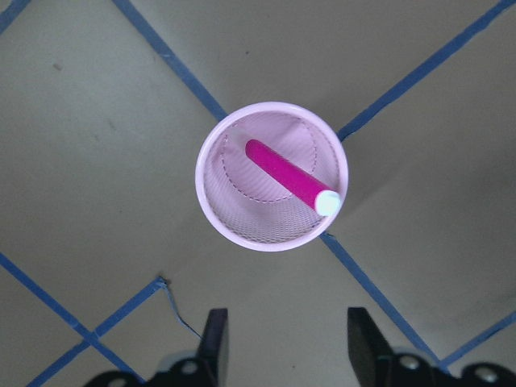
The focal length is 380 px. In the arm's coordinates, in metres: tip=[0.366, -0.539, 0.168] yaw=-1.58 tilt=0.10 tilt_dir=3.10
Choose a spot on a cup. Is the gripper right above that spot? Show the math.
Cup: pixel (243, 230)
Going straight down, the gripper lands at: (273, 217)
Offset right in the picture ≈ -0.023 m
Offset up in the picture ≈ 0.015 m (measured in the arm's xy plane; from this camera angle, the point appears below the landing spot)
Picture right, in the arm's axes = (cos(yaw), sin(yaw)) = (cos(-1.58), sin(-1.58)) = (-0.009, -1.000)
Picture up, in the arm's axes = (-sin(yaw), cos(yaw)) = (1.000, -0.009)
Move = offset right * picture right + offset up * picture up = -0.023 * (-0.009, -1.000) + 0.015 * (1.000, -0.009) = (0.015, 0.023) m
New position = tip + move = (0.366, -0.539) + (0.015, 0.023) = (0.381, -0.516) m
Length of the move = sqrt(0.015^2 + 0.023^2) = 0.027 m
Lined up (within 0.02 m)? 0.027 >= 0.02, so no
